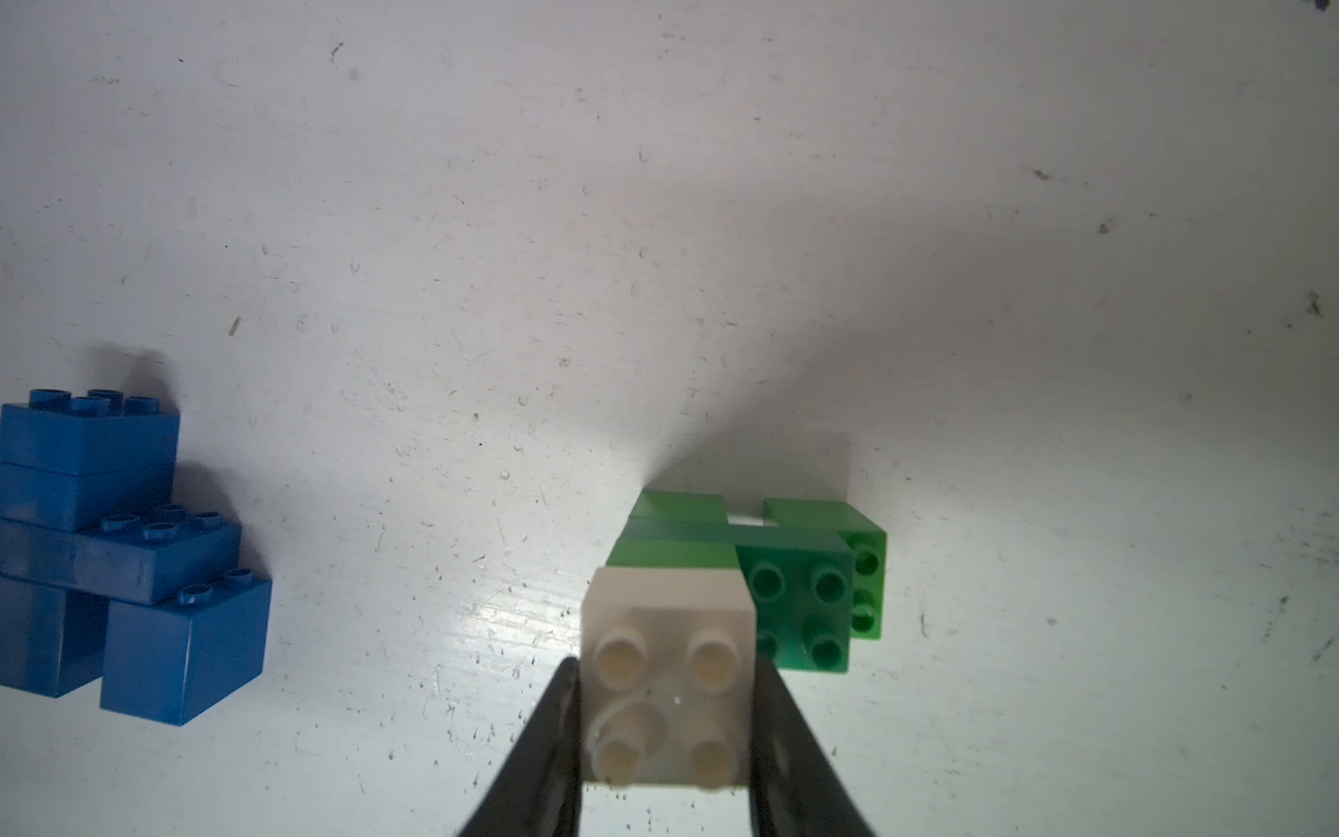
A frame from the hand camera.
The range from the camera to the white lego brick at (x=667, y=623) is 8.5 centimeters.
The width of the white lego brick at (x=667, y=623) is 3.1 centimeters.
